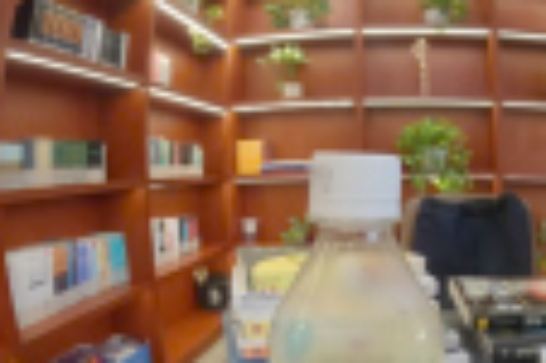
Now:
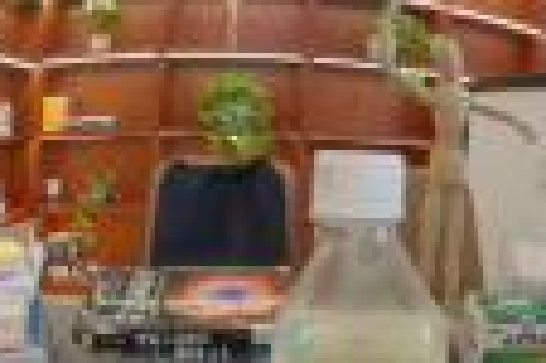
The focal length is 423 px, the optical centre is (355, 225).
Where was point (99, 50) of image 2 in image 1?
[291, 98]
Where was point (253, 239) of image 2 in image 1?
[506, 266]
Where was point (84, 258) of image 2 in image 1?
hidden
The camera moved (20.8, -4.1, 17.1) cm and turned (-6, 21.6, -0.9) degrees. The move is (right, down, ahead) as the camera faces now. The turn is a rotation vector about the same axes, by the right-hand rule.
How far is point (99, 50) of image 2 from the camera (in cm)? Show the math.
In image 1: (291, 98)
Lens distortion: too large to triangulate
Depth ≈ 189.6 cm
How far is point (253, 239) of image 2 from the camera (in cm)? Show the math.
In image 1: (506, 266)
Lens distortion: too large to triangulate
Depth ≈ 94.0 cm
